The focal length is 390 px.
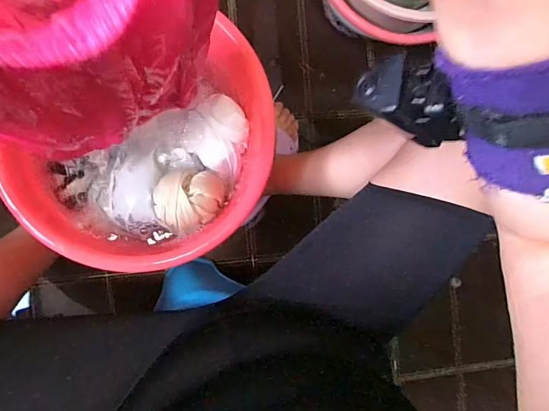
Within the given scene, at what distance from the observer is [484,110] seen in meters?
0.190

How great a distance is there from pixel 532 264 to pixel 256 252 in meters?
0.611

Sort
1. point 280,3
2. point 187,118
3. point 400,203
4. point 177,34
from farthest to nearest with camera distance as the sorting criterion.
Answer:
1. point 280,3
2. point 187,118
3. point 400,203
4. point 177,34

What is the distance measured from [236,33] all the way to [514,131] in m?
0.410

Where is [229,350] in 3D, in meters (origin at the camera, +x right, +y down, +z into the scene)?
(-0.061, 0.195, 0.517)

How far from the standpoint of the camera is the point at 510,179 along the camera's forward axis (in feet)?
0.729

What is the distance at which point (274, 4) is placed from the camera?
2.680 ft

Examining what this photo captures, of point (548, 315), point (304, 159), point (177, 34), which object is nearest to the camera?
point (548, 315)

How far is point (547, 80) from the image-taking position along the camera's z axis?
0.532ft

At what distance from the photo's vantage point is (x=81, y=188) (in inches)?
20.81

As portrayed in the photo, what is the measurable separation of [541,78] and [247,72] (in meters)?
0.405

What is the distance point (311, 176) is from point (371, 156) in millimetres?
118

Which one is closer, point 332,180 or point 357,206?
point 357,206

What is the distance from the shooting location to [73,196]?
0.525 metres

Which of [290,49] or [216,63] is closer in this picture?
[216,63]

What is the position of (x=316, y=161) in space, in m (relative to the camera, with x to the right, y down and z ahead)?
(0.068, -0.072, 0.634)

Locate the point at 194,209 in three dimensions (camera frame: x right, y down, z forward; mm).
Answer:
(-109, 5, 520)

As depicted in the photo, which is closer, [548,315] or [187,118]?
[548,315]

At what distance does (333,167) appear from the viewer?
2.002ft

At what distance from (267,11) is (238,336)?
2.186ft

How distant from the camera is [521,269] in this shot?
0.262m

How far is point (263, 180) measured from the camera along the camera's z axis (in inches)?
20.62

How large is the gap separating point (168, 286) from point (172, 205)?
0.821ft
